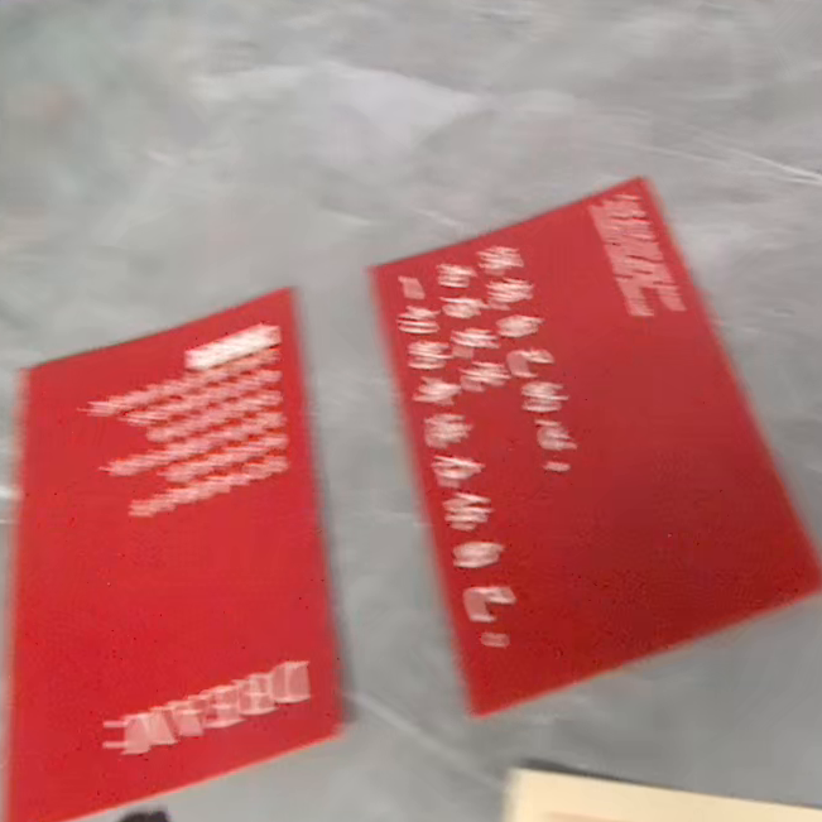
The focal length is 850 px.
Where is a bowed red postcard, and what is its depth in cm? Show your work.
Position in the image: (597, 482)
Opposite edges: (501, 231), (652, 651)
Size in the image = √((652 − 501)² + (651 − 231)²) = 446 px
Real size ≈ 13.9 cm
Distance = focal length × real size ÷ size in the image = 850 × 13.9 ÷ 446 = 26.5 cm
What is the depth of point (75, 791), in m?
0.241
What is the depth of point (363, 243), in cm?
30.7
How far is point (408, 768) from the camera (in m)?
0.226
